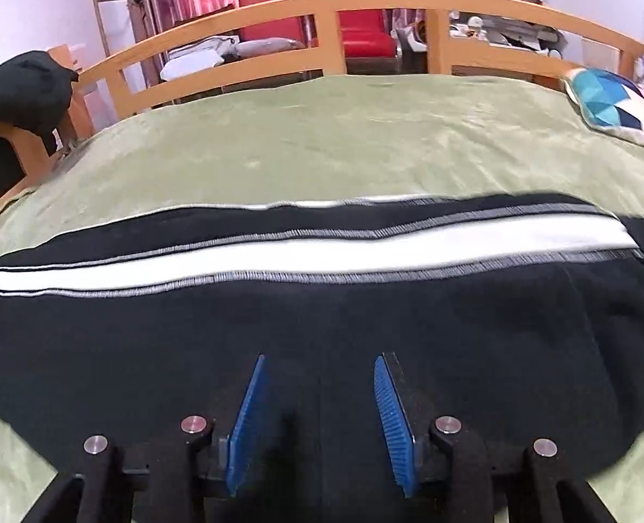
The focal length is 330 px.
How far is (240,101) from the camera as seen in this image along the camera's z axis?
2.361ft

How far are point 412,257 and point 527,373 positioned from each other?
11.3 cm

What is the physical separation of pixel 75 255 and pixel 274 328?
0.946 feet

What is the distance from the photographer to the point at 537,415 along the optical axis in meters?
0.132

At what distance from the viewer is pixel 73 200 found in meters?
0.526

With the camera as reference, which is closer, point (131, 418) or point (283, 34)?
point (131, 418)

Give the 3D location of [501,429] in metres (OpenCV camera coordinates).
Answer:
(0.088, 0.081, 0.132)

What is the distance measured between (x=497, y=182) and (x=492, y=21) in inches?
62.33

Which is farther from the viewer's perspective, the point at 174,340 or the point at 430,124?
the point at 430,124

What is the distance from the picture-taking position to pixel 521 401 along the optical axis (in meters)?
0.140

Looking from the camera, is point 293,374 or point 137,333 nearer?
point 293,374

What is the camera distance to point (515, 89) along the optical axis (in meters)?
0.641

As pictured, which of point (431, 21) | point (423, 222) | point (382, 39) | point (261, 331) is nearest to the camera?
point (261, 331)

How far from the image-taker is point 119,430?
153 mm

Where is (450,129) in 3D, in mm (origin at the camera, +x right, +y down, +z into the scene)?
(205, -213, 479)

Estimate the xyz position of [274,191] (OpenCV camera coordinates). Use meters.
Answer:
(-0.056, -0.084, 0.393)

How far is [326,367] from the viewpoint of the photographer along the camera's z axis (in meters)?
0.180

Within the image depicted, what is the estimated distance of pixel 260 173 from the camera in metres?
0.436

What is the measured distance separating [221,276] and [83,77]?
3.386 ft

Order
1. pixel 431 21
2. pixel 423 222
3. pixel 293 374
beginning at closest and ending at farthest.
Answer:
1. pixel 293 374
2. pixel 423 222
3. pixel 431 21

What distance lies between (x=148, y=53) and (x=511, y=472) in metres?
1.070

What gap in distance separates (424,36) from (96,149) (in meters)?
1.491

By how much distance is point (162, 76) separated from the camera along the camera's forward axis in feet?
4.899
